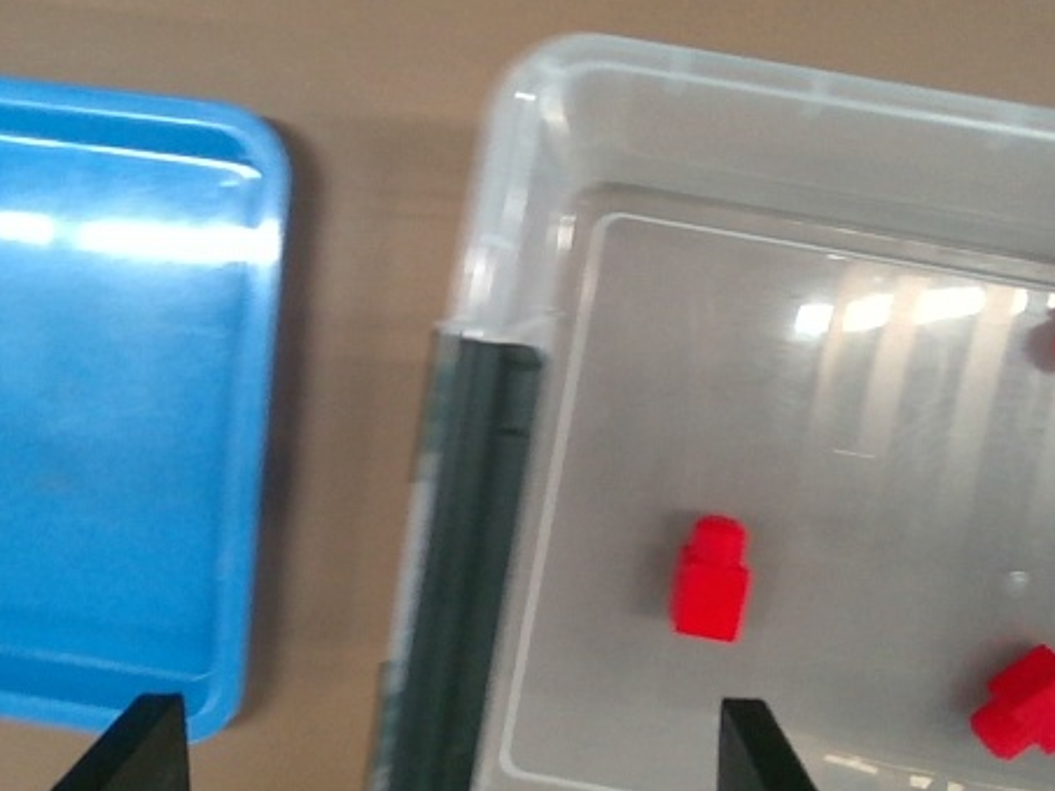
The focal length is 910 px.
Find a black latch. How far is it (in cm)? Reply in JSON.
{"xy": [458, 586], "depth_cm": 30.9}
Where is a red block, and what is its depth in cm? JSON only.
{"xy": [710, 577], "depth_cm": 43.1}
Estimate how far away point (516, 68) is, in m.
0.29
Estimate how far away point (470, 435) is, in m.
0.30
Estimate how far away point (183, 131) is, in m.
0.43
